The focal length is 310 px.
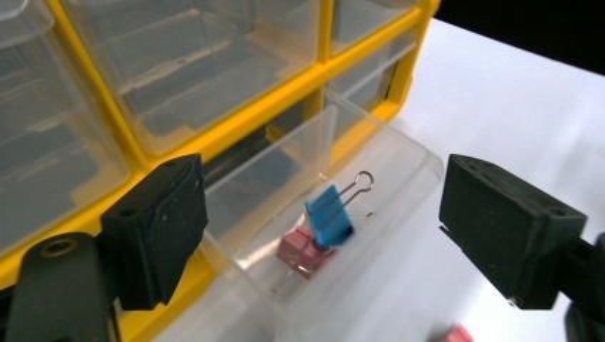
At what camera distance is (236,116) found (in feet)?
0.537

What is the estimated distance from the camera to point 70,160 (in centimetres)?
11.0

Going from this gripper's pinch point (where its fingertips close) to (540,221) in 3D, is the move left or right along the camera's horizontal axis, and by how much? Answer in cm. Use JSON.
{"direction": "right", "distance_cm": 4.1}

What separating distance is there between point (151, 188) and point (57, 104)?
0.167 ft

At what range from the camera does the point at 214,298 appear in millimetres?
219

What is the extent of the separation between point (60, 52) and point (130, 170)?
0.178 feet

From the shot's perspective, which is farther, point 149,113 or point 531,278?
point 149,113

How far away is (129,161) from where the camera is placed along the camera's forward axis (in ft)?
0.427

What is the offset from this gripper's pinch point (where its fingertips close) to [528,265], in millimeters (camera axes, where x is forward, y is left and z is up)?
(-45, -41, -14)

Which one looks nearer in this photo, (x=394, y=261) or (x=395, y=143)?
(x=395, y=143)

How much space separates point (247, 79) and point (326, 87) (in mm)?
67

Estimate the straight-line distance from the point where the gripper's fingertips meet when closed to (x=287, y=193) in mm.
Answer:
122

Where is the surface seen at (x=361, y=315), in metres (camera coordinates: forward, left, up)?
(0.214, -0.041, -0.100)

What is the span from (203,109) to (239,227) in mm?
93

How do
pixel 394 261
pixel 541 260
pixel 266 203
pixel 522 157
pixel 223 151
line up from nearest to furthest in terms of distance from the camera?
pixel 541 260 → pixel 223 151 → pixel 266 203 → pixel 394 261 → pixel 522 157

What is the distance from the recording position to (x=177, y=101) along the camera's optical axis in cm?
13.2

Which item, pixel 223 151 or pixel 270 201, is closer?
pixel 223 151

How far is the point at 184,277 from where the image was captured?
8.02 inches

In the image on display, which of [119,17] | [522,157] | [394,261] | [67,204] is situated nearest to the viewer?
[119,17]

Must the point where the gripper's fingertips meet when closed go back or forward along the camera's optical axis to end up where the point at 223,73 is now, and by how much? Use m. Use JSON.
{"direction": "forward", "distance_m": 0.029}

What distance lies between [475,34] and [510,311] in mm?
428

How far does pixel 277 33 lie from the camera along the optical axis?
0.155 metres

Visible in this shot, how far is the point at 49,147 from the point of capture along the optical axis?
0.336 ft

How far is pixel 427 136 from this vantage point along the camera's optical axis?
0.331m

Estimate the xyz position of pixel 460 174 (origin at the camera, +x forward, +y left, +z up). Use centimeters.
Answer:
(9.1, -4.7, -0.1)

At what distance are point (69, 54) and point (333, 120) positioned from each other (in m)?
0.150

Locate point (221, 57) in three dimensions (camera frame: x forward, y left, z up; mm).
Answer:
(137, 36, 51)
